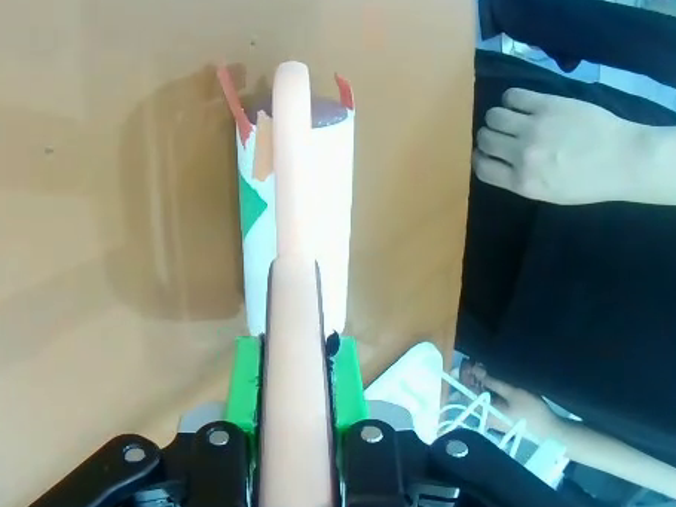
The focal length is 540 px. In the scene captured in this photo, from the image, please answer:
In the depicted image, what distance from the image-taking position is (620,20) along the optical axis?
140.2 cm

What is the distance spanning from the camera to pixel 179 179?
203 mm

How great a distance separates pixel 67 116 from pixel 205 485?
12.8 centimetres

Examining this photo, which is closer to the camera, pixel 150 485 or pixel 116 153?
pixel 150 485

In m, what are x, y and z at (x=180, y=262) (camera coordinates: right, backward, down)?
(-0.066, -0.221, 0.004)

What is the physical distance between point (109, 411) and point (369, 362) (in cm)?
19.7

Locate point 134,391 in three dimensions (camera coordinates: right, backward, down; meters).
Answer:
(-0.092, -0.229, 0.064)

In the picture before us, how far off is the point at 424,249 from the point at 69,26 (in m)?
0.271

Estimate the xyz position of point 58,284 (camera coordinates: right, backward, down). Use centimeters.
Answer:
(-10.3, -18.1, 1.3)

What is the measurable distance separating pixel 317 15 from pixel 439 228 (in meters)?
0.190

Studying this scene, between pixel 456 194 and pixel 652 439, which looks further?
pixel 652 439

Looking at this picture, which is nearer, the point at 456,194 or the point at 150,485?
the point at 150,485

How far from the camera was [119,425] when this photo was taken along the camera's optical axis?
0.230 m

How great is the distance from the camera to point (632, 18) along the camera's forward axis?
1373 millimetres

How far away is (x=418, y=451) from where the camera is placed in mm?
109

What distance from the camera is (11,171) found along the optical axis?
0.498 ft

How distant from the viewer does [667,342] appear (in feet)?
1.517

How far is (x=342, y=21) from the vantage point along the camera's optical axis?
0.230 m

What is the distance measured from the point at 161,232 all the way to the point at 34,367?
0.076 metres

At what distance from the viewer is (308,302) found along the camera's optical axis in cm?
14.6

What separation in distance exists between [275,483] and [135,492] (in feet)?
0.095

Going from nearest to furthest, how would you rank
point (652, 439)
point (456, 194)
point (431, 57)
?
point (431, 57), point (456, 194), point (652, 439)

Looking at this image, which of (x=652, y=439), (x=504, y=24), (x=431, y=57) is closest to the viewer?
(x=431, y=57)
